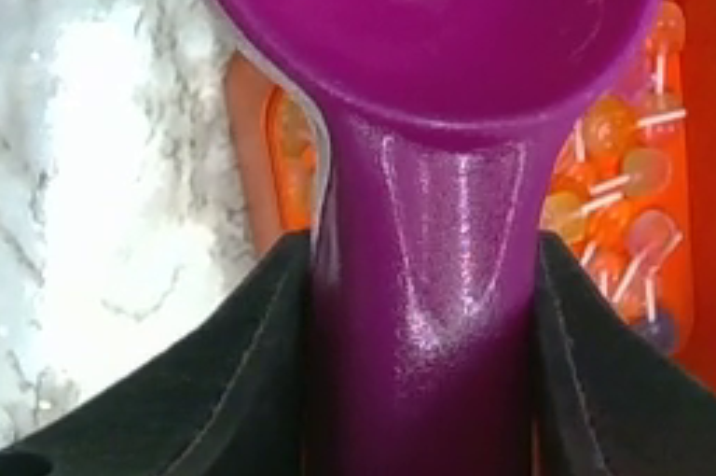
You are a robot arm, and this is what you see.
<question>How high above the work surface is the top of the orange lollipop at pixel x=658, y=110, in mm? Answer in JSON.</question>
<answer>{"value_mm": 15}</answer>
